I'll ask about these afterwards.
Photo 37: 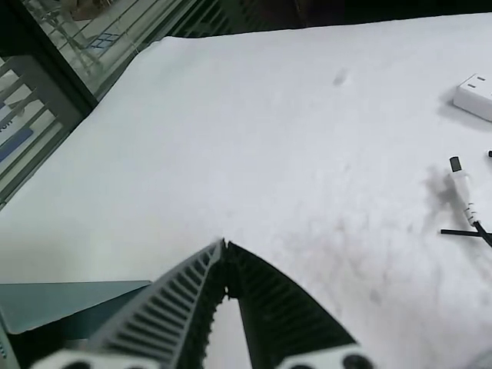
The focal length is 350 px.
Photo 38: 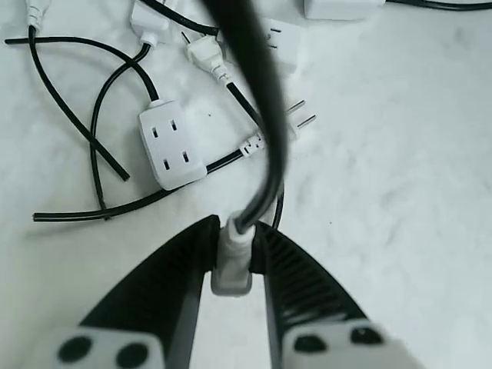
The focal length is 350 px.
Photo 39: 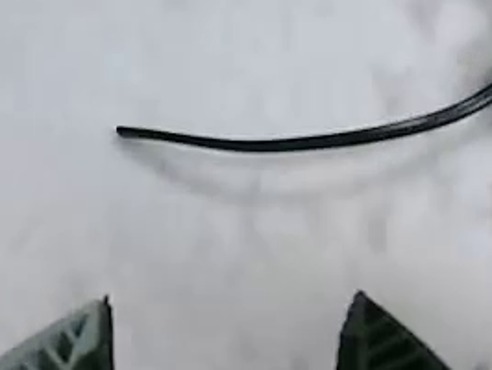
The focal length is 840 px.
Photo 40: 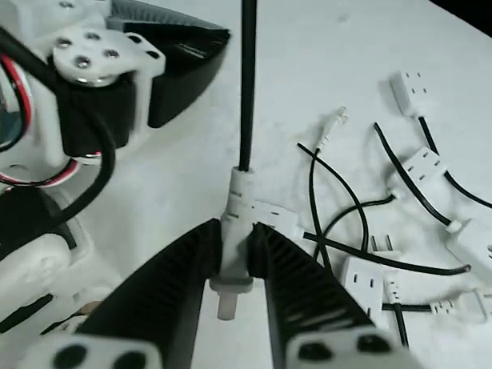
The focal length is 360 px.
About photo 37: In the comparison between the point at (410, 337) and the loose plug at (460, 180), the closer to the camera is the point at (410, 337).
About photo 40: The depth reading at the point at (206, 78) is one hundred sixty-one millimetres.
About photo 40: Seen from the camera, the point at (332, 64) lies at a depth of four hundred thirty-eight millimetres.
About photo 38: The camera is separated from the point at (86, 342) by seventy-two millimetres.
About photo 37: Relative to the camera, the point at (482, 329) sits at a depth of one hundred ninety-three millimetres.
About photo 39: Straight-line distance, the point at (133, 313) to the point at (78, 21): ninety-three millimetres.
